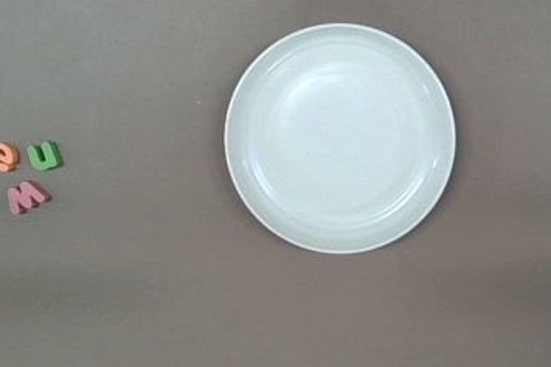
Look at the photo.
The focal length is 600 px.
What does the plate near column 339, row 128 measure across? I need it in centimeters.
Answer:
20 cm
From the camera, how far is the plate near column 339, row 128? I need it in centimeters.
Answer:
54 cm
